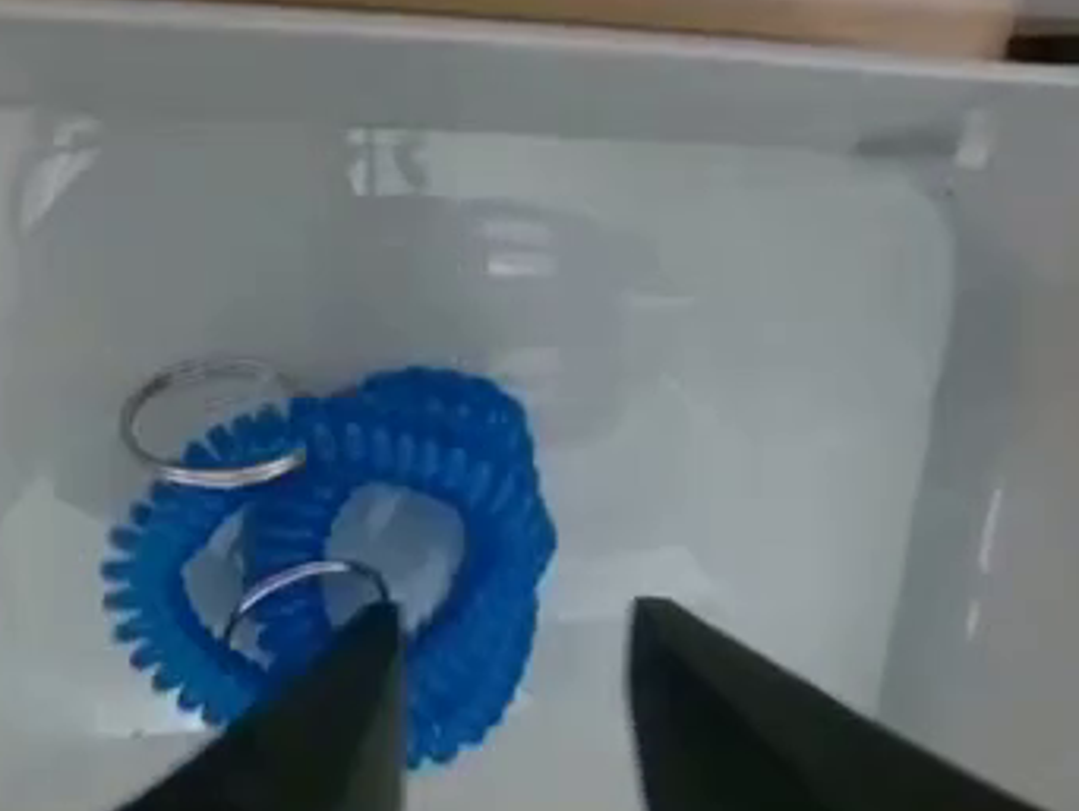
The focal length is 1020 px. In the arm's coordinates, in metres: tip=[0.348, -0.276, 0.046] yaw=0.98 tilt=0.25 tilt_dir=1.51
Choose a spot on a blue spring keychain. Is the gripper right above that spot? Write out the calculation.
Blue spring keychain: pixel (418, 430)
Where the gripper would land: (449, 563)
Gap right in the picture ≈ -0.004 m
Gap up in the picture ≈ 0.017 m
Picture right, in the arm's axes = (cos(yaw), sin(yaw)) = (cos(0.98), sin(0.98)) = (0.557, 0.830)
Picture up, in the arm's axes = (-sin(yaw), cos(yaw)) = (-0.830, 0.557)
Move = gap right × picture right + gap up × picture up = -0.004 × (0.557, 0.830) + 0.017 × (-0.830, 0.557) = (-0.016, 0.006) m
Goal = tip + move = (0.348, -0.276) + (-0.016, 0.006) = (0.332, -0.270) m
Distance to move = √((-0.016)² + 0.006²) = 0.017 m
Lined up (within 0.02 m)? 0.017 < 0.02, so yes
